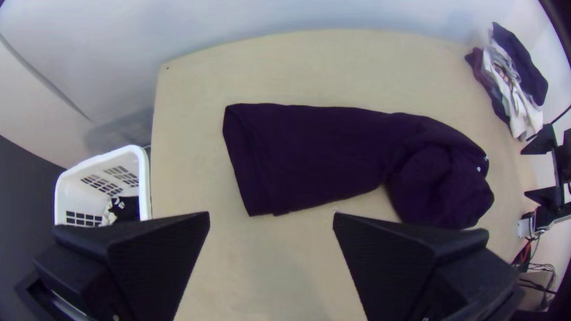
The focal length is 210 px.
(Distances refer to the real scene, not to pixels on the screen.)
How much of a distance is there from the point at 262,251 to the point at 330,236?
10.9 cm

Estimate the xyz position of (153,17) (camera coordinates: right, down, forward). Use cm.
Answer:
(-29.3, -33.3, 32.5)

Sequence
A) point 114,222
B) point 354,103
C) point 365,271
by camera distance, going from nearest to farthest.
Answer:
point 365,271, point 354,103, point 114,222

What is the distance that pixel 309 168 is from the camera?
31.3 centimetres

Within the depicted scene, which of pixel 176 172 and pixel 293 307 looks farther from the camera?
pixel 176 172

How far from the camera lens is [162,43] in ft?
1.312

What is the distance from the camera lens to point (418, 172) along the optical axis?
284 millimetres

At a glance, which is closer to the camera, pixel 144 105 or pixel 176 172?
pixel 176 172

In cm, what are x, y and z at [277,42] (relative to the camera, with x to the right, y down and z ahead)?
(-1.6, -28.5, 44.7)

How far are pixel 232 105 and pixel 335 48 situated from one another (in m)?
0.286

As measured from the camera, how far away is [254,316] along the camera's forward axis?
0.873 feet

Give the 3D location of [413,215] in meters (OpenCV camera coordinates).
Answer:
(0.229, 0.094, 0.313)

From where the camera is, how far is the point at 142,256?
4.9cm

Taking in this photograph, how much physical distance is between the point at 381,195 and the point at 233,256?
0.265 m

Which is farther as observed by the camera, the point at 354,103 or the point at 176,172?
the point at 354,103

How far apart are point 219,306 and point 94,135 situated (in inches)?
32.22

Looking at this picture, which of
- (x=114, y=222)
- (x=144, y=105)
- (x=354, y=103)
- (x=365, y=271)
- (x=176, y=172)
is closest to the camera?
(x=365, y=271)

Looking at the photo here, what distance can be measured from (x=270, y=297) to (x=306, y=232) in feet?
0.393

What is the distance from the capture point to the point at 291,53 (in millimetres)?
433

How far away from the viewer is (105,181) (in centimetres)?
42.5

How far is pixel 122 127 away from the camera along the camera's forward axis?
0.617 metres

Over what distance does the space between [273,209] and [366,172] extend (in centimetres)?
15.4

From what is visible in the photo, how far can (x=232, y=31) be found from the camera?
1.459 feet
